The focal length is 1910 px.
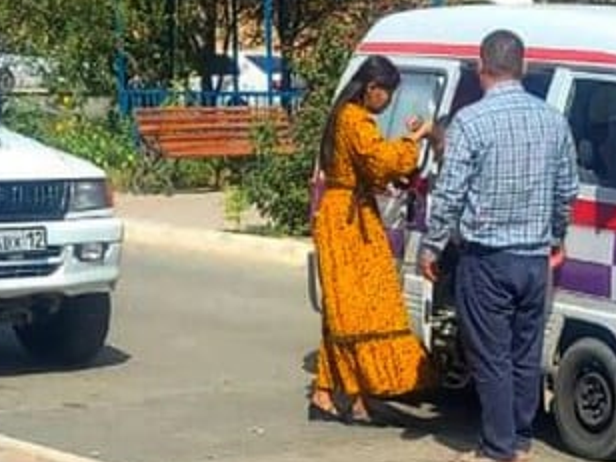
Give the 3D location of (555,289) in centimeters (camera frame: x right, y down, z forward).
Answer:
(110, 26, 848)

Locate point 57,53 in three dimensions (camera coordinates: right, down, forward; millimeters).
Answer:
(-3176, -2264, 24653)

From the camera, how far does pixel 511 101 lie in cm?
803

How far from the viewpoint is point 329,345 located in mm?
8984

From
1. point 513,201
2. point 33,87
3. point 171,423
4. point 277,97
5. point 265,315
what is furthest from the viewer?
point 33,87

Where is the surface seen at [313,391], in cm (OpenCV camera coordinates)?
(3, 78, 938)

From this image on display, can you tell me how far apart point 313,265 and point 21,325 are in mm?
2150

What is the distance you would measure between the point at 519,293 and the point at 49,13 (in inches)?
677

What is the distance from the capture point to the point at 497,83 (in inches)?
318

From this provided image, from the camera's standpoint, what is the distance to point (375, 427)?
914 centimetres

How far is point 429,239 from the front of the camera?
26.9 feet

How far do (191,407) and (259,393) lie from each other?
50 centimetres

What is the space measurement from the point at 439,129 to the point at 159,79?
53.1ft

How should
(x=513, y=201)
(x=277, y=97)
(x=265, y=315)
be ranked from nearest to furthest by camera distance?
(x=513, y=201) < (x=265, y=315) < (x=277, y=97)

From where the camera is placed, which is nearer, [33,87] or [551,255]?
[551,255]

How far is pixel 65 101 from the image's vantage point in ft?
80.8

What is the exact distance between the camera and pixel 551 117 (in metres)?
8.01

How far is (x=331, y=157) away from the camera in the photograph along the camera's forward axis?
8.83 m

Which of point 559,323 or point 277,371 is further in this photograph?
point 277,371

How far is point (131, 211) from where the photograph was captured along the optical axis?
761 inches

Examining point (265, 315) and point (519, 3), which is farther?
point (265, 315)

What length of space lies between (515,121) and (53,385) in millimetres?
3501

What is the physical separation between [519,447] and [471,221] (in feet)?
3.42
